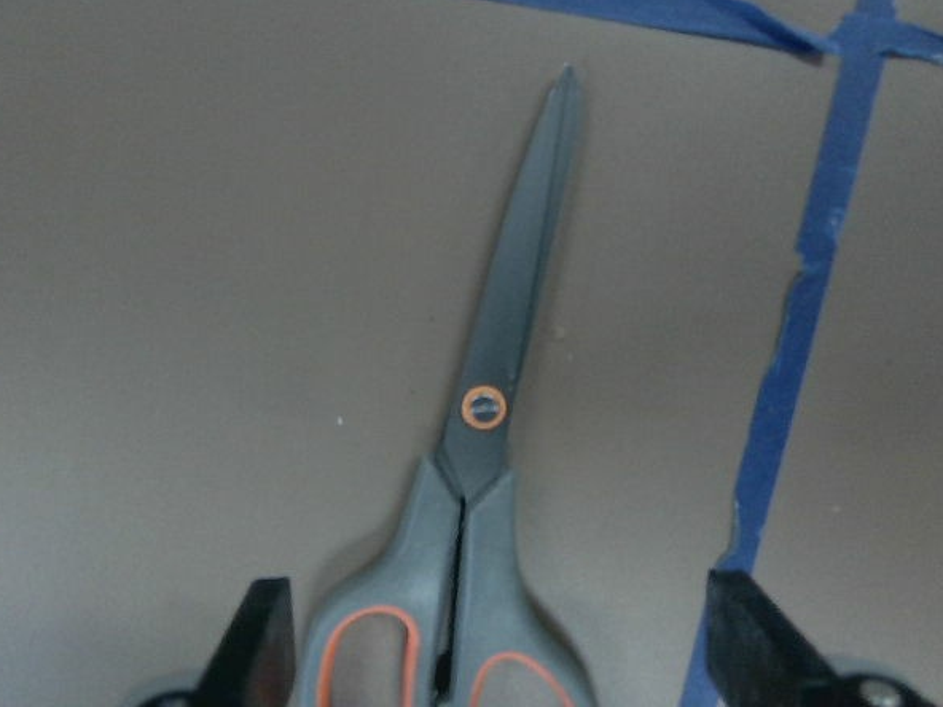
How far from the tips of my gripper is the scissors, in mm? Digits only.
26
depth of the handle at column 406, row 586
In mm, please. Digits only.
183
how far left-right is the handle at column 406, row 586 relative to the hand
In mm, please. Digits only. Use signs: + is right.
-20
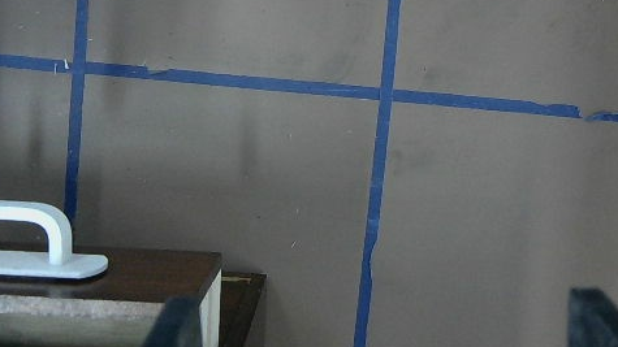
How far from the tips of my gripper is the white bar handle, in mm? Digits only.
274
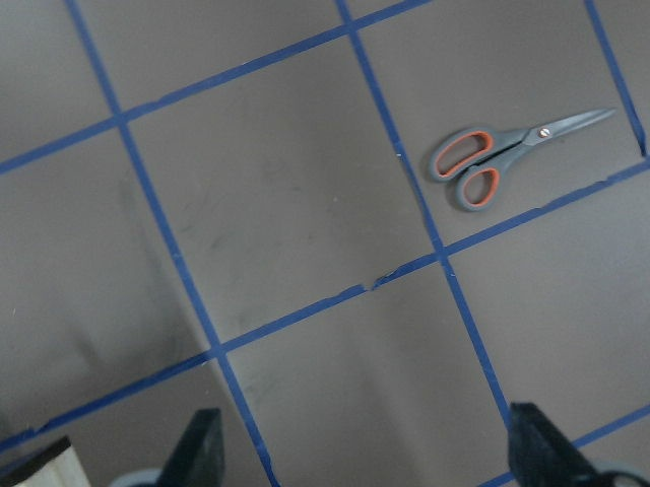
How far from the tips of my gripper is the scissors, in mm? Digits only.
377
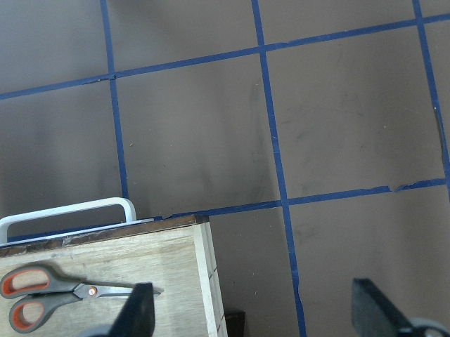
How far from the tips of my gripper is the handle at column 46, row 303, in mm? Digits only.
335
